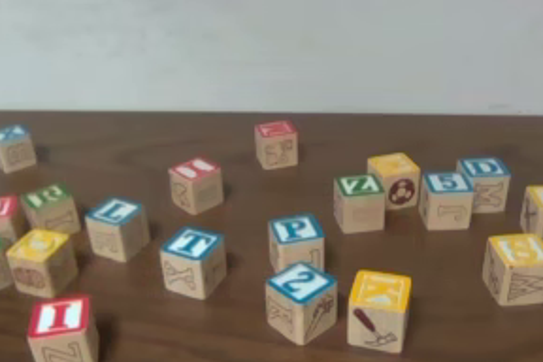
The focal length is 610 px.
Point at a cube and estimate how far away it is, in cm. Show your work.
Location: (193, 251)
Edges: (193, 229), (193, 296)
Apparent span = 296 − 229 = 67 px
Physical span ≈ 4.2 cm
Distance = focal length × physical span ÷ apparent span = 610 × 4.2 ÷ 67 = 38.2 cm
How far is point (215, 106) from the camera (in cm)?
63.9
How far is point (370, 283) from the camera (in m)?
0.335
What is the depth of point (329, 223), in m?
0.445
